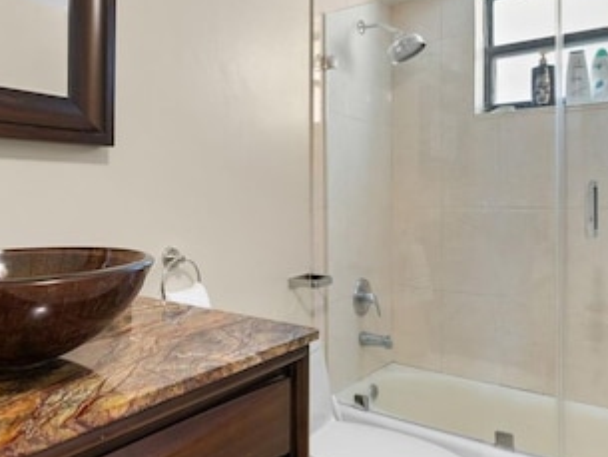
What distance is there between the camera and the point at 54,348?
66cm

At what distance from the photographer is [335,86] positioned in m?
2.32

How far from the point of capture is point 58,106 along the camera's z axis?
1100 mm

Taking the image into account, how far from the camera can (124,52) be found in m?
1.29

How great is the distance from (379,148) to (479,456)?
1370mm

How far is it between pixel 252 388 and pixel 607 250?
2.14 meters

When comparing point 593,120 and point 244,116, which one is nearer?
point 244,116

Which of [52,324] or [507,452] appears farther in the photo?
[507,452]

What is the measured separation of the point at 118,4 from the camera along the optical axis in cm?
127

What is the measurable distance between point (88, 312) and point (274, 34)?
1.49m

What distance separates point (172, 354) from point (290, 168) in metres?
1.32

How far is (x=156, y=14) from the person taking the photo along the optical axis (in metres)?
1.39

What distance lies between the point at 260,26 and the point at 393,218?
1.35m

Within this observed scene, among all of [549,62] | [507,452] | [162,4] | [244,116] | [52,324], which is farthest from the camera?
[549,62]

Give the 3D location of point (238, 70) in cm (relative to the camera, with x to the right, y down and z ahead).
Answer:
(-22, -51, 171)

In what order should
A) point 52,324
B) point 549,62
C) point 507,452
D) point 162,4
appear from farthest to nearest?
point 549,62 > point 507,452 > point 162,4 > point 52,324

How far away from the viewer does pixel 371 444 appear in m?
1.82

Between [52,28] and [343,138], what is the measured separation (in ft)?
4.89

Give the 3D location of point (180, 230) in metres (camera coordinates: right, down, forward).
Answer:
(-0.36, 0.00, 1.50)

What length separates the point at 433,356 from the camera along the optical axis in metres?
2.80

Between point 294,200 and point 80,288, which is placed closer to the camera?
point 80,288

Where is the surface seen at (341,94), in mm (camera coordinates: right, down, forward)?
(143, -578, 2377)

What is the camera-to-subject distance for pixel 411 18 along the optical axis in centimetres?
277
